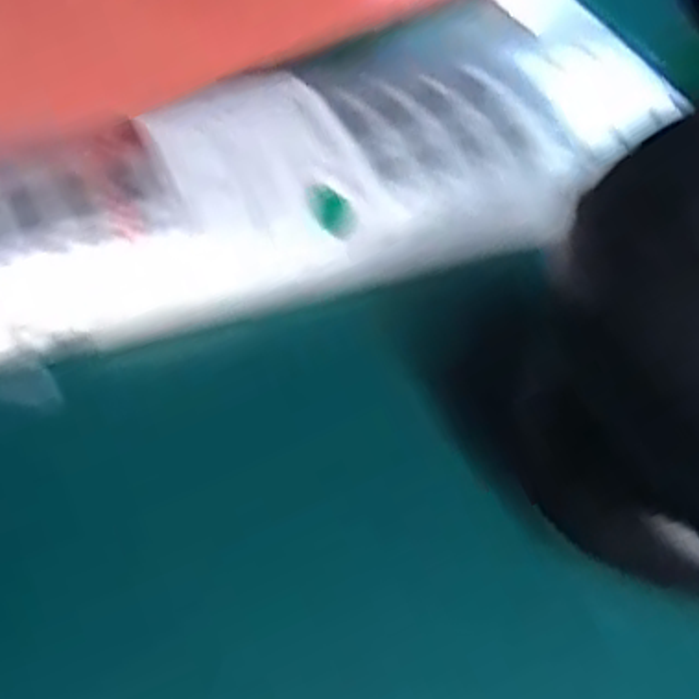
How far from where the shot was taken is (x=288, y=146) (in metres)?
0.428

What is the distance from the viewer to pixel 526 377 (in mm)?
397

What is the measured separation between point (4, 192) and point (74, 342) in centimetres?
6.4

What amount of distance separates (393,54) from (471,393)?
0.183 m

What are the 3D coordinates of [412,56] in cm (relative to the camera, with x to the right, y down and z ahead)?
(2.9, -13.4, 51.5)

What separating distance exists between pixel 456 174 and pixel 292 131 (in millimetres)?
67

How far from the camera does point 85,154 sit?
1.370ft

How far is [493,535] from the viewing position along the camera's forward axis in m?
0.438

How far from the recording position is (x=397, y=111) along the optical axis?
454mm

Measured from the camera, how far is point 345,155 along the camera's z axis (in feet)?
1.428

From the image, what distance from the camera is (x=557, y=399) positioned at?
0.395 m

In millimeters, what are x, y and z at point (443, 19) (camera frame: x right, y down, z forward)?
(44, -152, 517)

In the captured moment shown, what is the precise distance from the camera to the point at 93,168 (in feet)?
1.345

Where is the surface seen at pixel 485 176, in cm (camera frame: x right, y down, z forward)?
(5.3, -6.8, 44.7)

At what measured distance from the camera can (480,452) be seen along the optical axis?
16.66 inches

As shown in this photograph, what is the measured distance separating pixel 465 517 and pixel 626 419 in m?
0.083
